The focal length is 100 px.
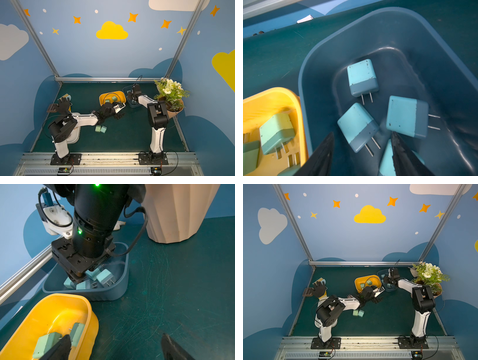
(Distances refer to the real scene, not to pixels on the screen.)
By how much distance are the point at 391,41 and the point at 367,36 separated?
41mm

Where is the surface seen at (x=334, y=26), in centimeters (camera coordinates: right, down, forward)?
(-5.8, -13.0, 21.7)

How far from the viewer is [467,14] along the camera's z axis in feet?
0.505

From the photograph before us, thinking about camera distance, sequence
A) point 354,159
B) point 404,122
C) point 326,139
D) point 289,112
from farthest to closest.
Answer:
1. point 289,112
2. point 354,159
3. point 404,122
4. point 326,139

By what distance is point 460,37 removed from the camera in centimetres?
15.0

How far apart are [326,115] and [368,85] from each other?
0.071 meters

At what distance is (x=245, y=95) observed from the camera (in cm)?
23.1

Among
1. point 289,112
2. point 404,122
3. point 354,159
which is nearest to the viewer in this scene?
point 404,122

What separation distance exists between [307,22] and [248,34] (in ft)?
0.726

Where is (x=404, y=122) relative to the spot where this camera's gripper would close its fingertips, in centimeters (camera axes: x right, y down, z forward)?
(4.8, -0.9, 2.3)

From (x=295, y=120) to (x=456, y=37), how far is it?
29.8 cm

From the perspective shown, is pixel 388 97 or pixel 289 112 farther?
pixel 289 112

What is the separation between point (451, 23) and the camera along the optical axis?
0.515 feet

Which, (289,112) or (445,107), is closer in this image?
(445,107)

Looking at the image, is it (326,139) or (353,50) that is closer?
(326,139)

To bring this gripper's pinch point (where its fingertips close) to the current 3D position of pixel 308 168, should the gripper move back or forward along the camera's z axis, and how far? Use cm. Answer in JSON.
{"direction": "back", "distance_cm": 3.0}

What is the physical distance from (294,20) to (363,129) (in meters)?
0.310

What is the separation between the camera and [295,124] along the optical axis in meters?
0.180

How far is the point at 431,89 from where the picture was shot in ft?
0.444

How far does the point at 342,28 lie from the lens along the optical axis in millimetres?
132

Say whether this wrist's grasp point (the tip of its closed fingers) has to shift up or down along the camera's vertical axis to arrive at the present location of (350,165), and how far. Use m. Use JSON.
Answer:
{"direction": "down", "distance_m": 0.053}

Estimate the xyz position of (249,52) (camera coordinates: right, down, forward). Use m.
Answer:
(-0.305, -0.092, 0.266)

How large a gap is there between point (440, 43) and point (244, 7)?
342mm

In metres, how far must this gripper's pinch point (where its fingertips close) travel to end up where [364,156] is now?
0.066

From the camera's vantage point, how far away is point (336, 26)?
0.216 m

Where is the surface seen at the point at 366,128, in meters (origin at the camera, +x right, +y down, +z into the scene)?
(0.007, 0.048, 0.131)

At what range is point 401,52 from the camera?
161 millimetres
